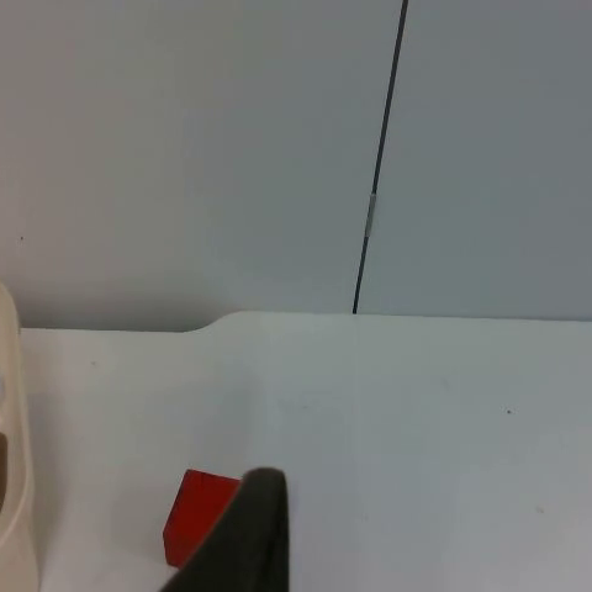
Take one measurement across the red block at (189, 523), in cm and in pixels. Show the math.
Physical size: about 6.9 cm
Endpoints: (169, 564), (214, 474)
Apparent size = sqrt((214 - 169)^2 + (564 - 474)^2) = 101 px
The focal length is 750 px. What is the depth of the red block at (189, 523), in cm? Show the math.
Distance = focal length * physical size / apparent size = 750 * 6.9 / 101 = 51.2 cm
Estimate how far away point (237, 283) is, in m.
0.692
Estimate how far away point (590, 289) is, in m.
0.725
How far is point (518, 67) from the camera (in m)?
0.546
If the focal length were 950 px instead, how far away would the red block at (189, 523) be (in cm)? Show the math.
Distance = focal length * physical size / apparent size = 950 * 6.9 / 101 = 64.9 cm
